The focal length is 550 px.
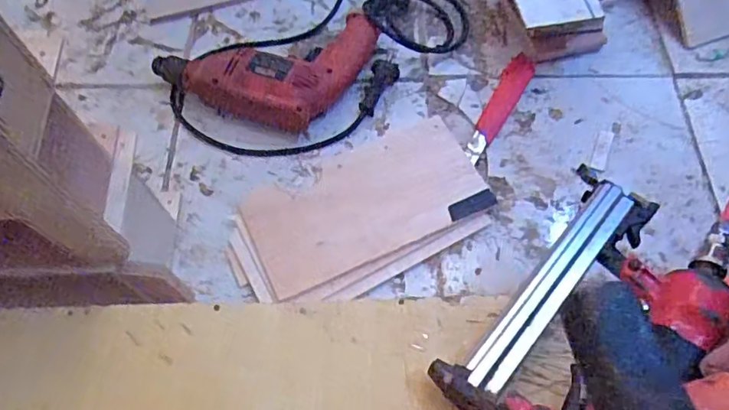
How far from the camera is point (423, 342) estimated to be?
1.299 feet

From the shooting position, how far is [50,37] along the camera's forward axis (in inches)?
28.21

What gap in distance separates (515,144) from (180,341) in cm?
41.6

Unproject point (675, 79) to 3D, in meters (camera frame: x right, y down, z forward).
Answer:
(0.379, -0.152, 0.669)

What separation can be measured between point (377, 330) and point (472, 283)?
186mm

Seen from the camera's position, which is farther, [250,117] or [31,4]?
[31,4]

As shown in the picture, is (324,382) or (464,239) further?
(464,239)

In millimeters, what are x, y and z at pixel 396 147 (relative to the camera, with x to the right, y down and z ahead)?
(36, -65, 617)

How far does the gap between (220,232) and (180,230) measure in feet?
0.145

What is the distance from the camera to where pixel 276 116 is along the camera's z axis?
0.612 metres

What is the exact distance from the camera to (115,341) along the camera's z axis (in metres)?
0.400

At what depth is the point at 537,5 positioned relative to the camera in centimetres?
61.5

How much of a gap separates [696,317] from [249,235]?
0.405m

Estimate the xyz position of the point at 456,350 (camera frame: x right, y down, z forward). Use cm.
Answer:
(6.5, 10.4, 39.2)

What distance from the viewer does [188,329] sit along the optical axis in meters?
0.404

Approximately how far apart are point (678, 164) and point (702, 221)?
0.072m

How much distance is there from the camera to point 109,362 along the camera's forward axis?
39.5 cm

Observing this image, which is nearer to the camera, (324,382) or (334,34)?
(324,382)

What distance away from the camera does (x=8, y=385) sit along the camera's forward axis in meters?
0.389

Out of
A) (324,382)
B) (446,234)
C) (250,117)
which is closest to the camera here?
(324,382)

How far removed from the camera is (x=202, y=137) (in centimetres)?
64.3

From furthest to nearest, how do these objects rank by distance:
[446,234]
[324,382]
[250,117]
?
[250,117], [446,234], [324,382]

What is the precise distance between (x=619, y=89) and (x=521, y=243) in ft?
0.786
